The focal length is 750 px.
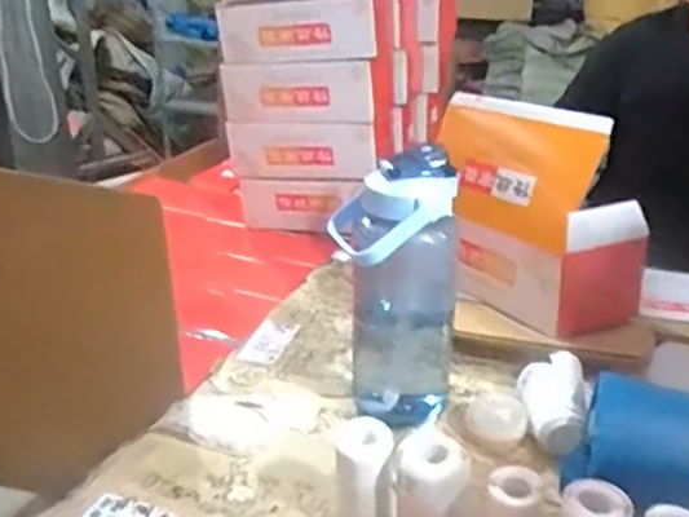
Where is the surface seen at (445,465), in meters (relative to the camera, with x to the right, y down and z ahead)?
(0.084, 0.172, 0.617)

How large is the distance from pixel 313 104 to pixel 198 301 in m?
0.487

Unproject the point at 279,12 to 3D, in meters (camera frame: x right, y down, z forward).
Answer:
(-0.118, -0.451, 1.374)

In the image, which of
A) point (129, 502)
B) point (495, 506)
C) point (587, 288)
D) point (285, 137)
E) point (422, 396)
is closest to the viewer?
point (495, 506)

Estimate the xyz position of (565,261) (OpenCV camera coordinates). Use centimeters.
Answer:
(26.3, 0.4, 87.9)

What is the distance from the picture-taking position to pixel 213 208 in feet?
5.747

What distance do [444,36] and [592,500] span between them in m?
1.352

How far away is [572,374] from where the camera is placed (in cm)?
82.7

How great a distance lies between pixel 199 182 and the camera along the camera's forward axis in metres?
1.695

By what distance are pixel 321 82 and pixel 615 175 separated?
56.6cm

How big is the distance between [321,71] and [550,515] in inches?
39.01

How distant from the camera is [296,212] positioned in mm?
1536

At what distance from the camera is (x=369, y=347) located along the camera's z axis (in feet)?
2.688

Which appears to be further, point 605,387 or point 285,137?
point 285,137

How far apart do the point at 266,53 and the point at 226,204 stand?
440mm

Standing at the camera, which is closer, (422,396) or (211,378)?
(422,396)

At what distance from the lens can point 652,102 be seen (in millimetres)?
1274

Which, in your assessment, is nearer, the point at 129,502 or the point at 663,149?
the point at 129,502

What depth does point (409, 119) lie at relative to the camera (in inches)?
63.75

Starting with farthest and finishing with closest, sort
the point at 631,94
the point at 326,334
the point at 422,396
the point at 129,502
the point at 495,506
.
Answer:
the point at 631,94
the point at 326,334
the point at 422,396
the point at 129,502
the point at 495,506

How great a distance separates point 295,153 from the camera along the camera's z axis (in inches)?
58.27

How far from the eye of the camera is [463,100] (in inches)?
42.89

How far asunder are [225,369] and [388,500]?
36.5cm
